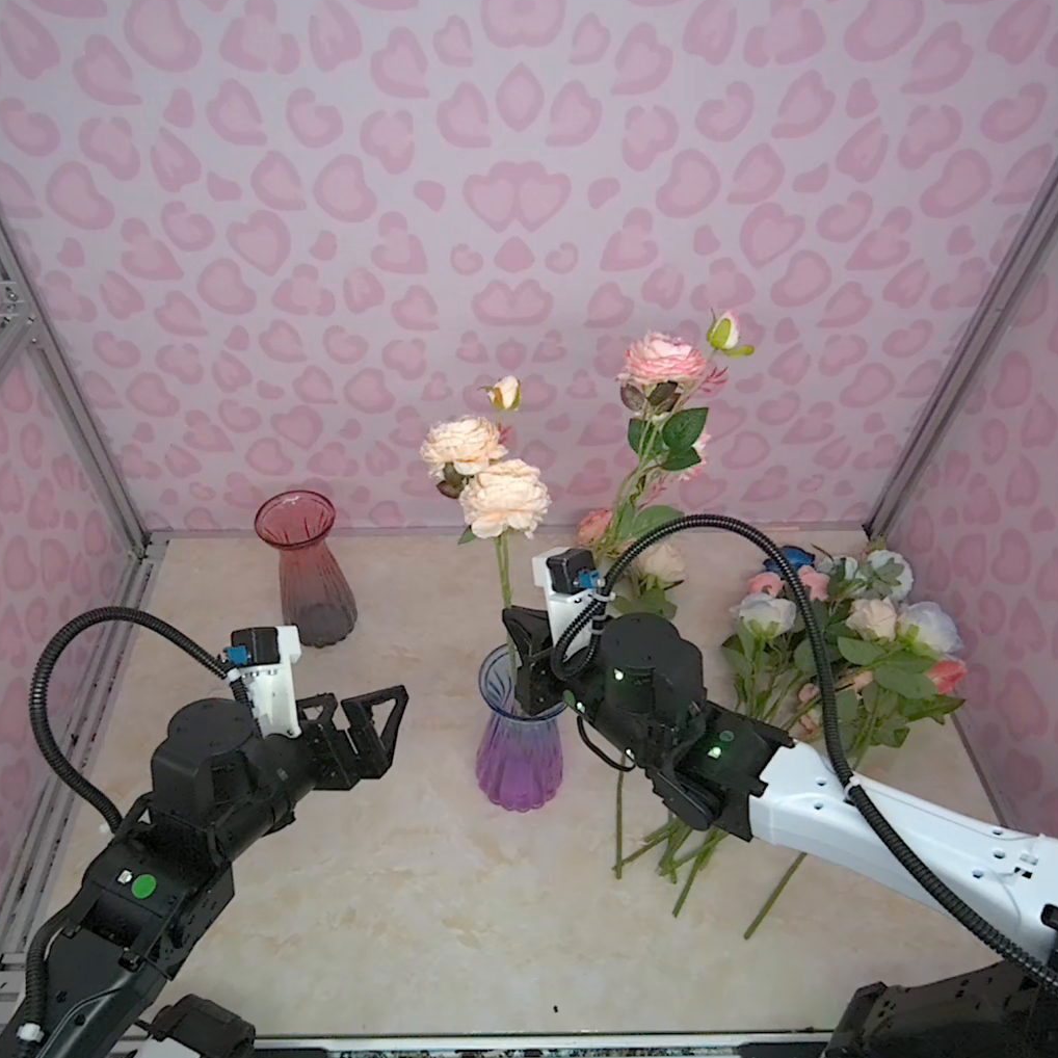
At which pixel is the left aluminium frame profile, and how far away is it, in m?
(1, 337), 0.893 m
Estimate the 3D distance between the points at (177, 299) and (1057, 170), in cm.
101.7
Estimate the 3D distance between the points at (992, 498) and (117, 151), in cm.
113.8
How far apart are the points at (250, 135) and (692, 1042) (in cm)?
105.4
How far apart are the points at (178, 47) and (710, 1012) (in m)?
1.117
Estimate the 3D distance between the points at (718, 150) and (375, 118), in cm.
37.6
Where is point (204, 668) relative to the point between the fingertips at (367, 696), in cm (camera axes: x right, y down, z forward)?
-11.1, -3.7, -11.7
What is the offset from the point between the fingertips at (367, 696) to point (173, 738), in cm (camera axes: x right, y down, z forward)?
-10.3, 0.2, -20.0
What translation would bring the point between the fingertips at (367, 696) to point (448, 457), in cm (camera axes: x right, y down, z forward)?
7.6, -21.2, -4.8
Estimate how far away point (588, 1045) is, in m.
0.782
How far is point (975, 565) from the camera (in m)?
1.046
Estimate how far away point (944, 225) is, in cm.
90.6
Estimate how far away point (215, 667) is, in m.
0.606
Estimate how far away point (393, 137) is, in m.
0.848
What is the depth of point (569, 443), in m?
1.148
